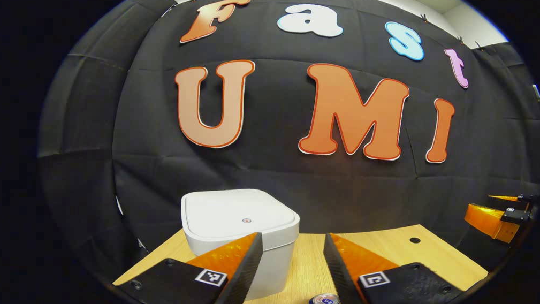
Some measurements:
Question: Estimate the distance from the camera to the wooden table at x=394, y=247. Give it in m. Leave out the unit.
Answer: 0.444

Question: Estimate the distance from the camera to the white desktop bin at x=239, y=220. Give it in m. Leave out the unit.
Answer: 0.279

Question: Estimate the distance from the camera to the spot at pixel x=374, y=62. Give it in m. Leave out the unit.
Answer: 0.430

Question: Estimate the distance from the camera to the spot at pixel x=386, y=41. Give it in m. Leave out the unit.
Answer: 0.401

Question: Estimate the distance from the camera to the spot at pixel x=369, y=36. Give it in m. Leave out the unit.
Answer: 0.414

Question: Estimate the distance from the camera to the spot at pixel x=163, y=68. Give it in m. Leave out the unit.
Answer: 0.505

